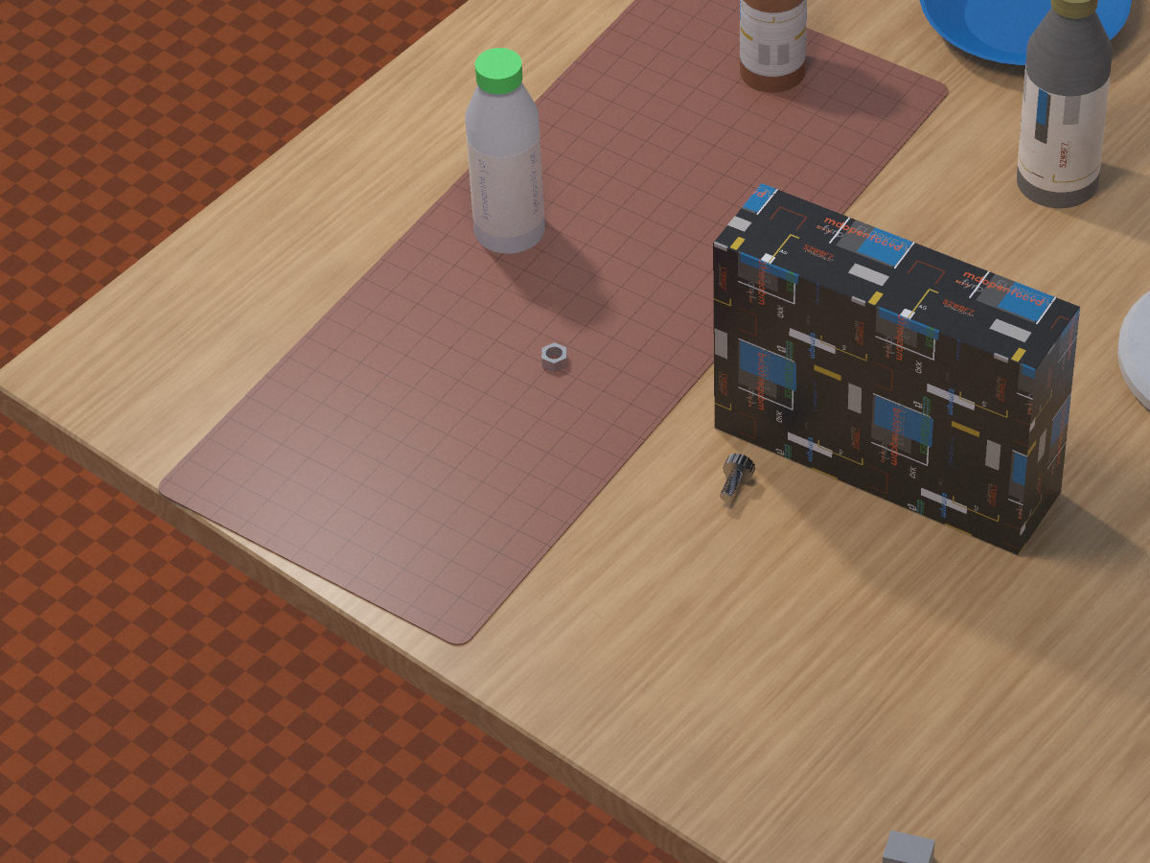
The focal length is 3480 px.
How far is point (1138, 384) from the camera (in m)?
2.199
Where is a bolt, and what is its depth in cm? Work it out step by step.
Pixel: (736, 474)
Opposite edges: (723, 500), (745, 455)
Size in pixels = √((745 − 723)² + (500 − 455)²) = 50 px
Real size ≈ 3.3 cm
Depth = focal length × real size ÷ size in pixels = 3480 × 3.3 ÷ 50 = 229.7 cm
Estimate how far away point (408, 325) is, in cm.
227.4
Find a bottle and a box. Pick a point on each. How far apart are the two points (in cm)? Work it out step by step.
Bottle: at (504, 156), depth ≈ 225.1 cm
Box: at (892, 366), depth ≈ 207.0 cm
Gap across the image ≈ 27.3 cm
Depth gap = 225.1 − 207.0 = 18.1 cm
Distance = √(gap across the image² + depth gap²) = √(27.3² + 18.1²) = 32.8 cm
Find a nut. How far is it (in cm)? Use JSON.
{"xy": [554, 362], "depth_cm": 223.5}
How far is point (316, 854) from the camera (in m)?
3.149
